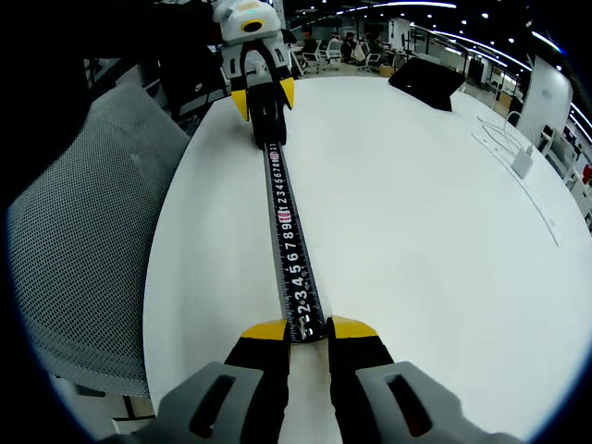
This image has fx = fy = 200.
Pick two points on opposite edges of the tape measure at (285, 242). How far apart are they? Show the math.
True size: about 2.5 cm
Opposite edges: (272, 246), (303, 239)
Apparent size = sqrt((303 - 272)^2 + (246 - 239)^2) = 32 px
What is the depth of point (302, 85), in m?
0.459
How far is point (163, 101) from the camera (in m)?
0.871
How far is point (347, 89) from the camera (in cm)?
41.2
